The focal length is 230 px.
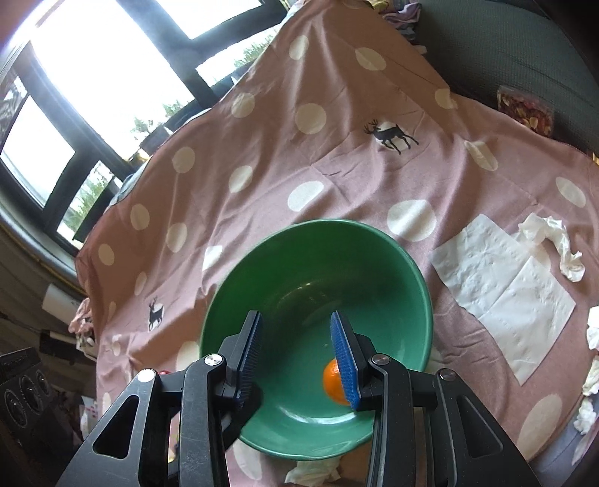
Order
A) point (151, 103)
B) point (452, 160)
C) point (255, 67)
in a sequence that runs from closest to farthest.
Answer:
1. point (452, 160)
2. point (255, 67)
3. point (151, 103)

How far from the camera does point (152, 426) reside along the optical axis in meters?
0.044

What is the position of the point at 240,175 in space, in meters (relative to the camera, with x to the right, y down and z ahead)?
(-0.123, -0.175, 0.462)

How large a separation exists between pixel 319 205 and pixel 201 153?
1.148ft

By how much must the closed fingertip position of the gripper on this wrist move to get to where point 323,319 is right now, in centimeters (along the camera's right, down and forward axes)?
(2.5, 2.9, 10.8)

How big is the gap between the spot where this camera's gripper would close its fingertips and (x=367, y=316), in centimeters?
11.0

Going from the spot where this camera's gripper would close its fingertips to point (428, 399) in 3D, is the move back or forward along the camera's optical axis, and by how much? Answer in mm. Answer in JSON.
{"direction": "back", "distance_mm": 64}

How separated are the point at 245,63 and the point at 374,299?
52.37 inches

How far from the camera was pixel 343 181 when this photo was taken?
350 mm

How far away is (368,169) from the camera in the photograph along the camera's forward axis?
342 mm

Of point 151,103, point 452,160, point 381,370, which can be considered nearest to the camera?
point 381,370

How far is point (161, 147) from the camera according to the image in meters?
0.478

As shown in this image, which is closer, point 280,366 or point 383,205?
point 280,366

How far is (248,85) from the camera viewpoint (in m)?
0.432

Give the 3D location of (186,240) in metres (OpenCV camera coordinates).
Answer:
(-0.247, -0.037, 0.464)

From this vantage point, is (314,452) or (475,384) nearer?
(314,452)

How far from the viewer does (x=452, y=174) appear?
0.267 metres

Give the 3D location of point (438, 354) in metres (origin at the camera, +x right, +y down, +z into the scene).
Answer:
(0.123, 0.085, 0.163)

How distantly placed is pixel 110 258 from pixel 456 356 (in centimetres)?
80.2

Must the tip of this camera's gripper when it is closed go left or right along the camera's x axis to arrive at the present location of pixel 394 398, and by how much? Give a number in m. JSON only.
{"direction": "right", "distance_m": 0.030}

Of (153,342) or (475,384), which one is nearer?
(475,384)

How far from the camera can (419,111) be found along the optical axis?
32.2cm

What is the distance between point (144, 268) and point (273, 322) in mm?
487

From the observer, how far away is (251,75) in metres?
0.426

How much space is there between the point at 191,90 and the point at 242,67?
308 mm

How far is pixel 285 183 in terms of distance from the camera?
417mm

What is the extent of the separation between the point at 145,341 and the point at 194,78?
1129 mm
